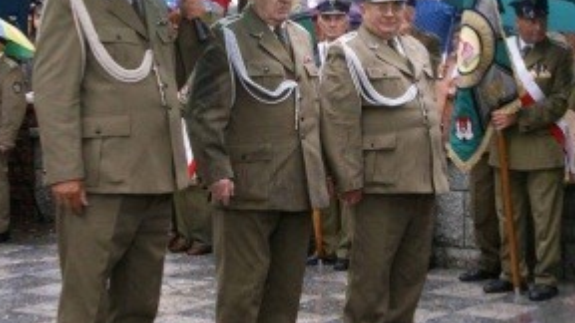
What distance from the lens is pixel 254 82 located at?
7.46m

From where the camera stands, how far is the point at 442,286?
11202 millimetres

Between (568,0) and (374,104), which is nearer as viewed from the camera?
(374,104)

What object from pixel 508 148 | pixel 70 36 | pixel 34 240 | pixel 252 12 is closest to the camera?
pixel 70 36

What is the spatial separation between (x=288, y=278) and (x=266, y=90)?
960 millimetres

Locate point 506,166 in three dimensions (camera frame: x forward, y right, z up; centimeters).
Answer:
(1083, 153, -4)

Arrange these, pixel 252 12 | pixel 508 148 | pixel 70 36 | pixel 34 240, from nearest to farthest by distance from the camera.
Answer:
pixel 70 36 < pixel 252 12 < pixel 508 148 < pixel 34 240

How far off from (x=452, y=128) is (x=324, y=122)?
3.06 metres

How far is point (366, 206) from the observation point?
7941mm

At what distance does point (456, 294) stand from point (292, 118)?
3.61m

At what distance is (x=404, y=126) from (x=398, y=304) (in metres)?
0.92

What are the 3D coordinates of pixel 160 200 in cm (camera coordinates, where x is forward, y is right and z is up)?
(669, -55, -17)

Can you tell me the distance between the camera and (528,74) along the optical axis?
417 inches

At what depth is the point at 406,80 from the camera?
26.5ft

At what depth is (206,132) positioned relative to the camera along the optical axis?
7225mm

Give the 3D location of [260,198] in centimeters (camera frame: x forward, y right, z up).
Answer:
(742, -13, -18)

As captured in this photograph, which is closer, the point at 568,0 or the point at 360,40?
the point at 360,40

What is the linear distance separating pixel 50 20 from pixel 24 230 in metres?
8.26

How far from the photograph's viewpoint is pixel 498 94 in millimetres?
10781

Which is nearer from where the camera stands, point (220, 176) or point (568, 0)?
point (220, 176)

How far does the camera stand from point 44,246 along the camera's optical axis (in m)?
13.5

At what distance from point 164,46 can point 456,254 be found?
5.68 m

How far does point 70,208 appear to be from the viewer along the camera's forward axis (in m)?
6.42
